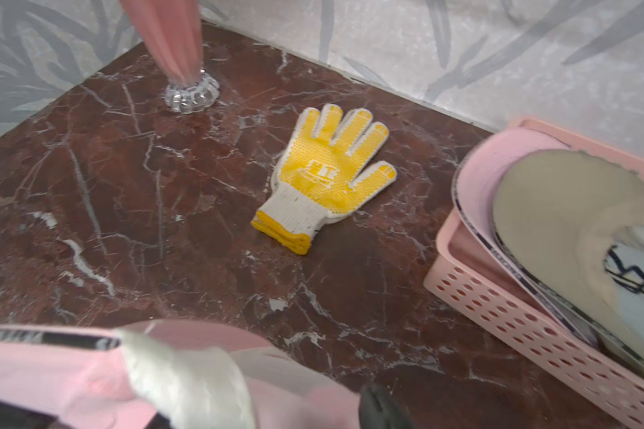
[request] Is the gap between the fingertips and the yellow glove smaller than 0.2 metres?
(a) Yes (b) No
[reply] (b) No
[request] How far is the pink basket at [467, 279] beyond where the jaws currently end, along the gripper axis?
(a) 0.31 metres (b) 0.08 metres (c) 0.04 metres (d) 0.16 metres
[reply] (d) 0.16 metres
[request] Should the jaws be shifted right to match up with the pink basket?
(a) No (b) Yes
[reply] (b) Yes
